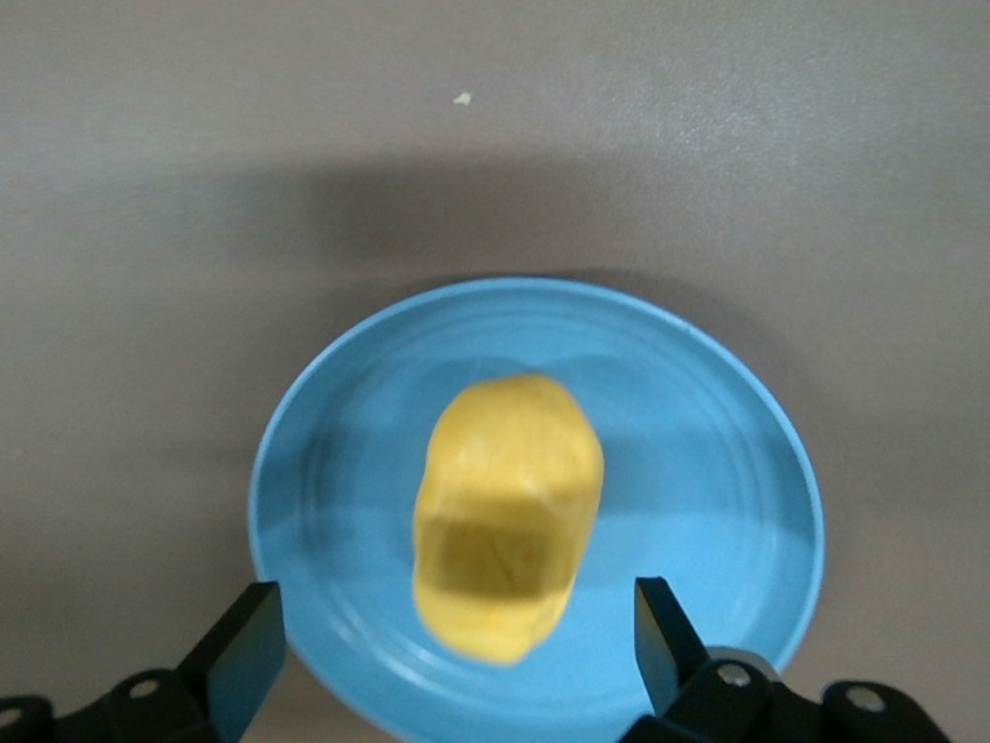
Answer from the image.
Prompt: How far to the left or right of where the gripper is pointing is the yellow potato at (511, 491)?
Response: right by 1.4 centimetres

Prompt: How big is the sideways gap from the hand to the plate at (709, 510), and which way?
Response: right by 8.6 centimetres

Prompt: How far should I advance the hand so its fingertips are level with the yellow potato at (511, 491)?
Response: 0.7 centimetres

Prompt: Distance the end effector must still advance to draw even with the plate at (709, 510)?
Response: 4.7 centimetres

Prompt: Operator here: in the gripper camera, should I jog up or down to aim at the yellow potato at (511, 491)?
Response: up

